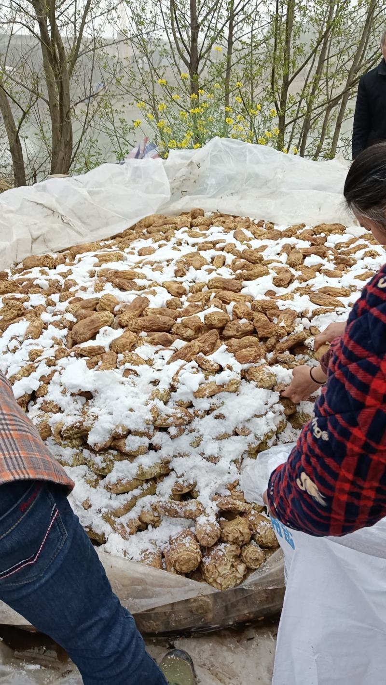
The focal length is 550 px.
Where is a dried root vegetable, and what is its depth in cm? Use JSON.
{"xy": [223, 566], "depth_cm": 88.7}
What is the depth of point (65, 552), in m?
0.667
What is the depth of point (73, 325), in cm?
114.0
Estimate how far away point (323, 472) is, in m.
0.530
